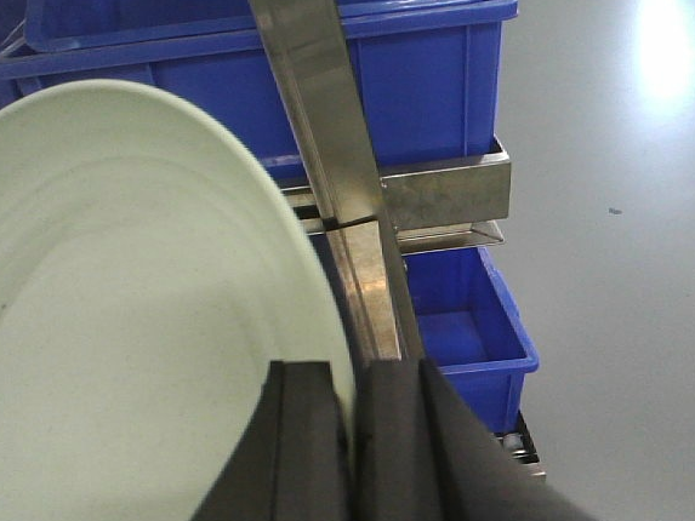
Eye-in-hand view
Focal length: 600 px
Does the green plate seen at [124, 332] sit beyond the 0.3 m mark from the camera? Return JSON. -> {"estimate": false}
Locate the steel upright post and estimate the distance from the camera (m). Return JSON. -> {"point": [330, 162], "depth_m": 0.52}
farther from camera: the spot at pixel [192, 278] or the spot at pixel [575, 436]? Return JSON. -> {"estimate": "spot at pixel [575, 436]"}
